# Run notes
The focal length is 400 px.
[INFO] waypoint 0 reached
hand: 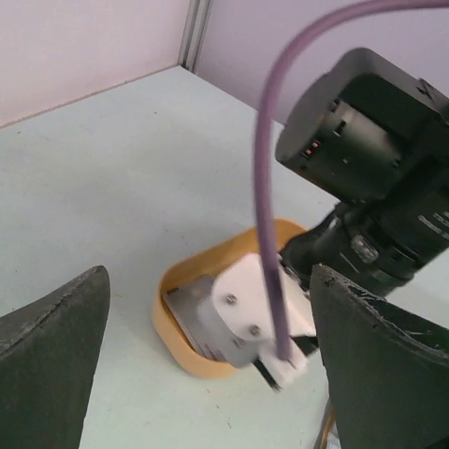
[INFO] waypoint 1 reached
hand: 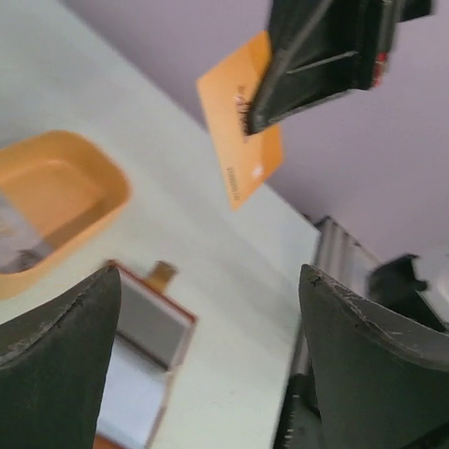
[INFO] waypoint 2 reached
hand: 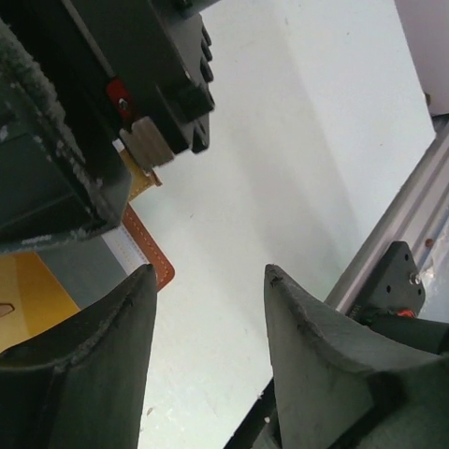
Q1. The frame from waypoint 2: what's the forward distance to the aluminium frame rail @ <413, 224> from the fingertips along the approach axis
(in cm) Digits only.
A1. 15.4

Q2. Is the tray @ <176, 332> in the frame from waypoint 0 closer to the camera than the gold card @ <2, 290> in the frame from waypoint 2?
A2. no

